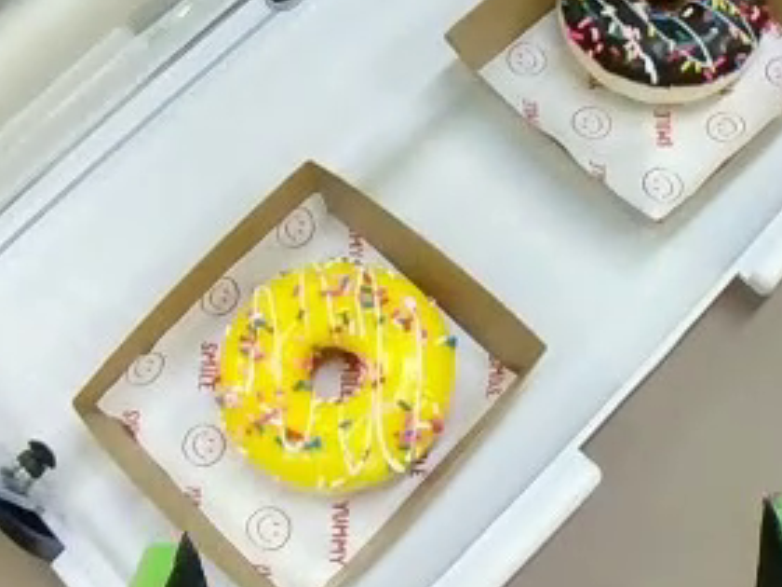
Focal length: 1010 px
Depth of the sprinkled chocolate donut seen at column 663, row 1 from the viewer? I'd estimate 45.2 centimeters.
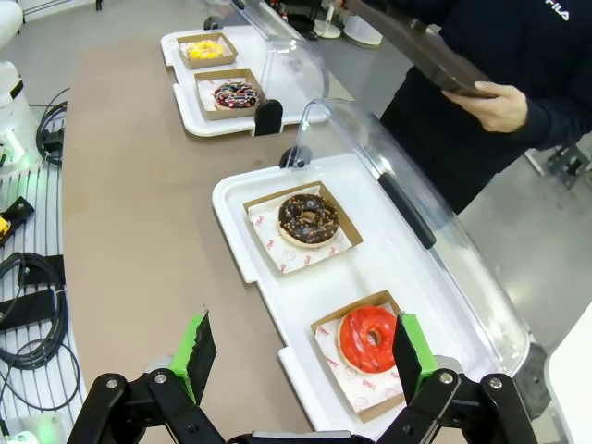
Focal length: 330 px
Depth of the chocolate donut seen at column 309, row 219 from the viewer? I'd estimate 51.0 centimeters.
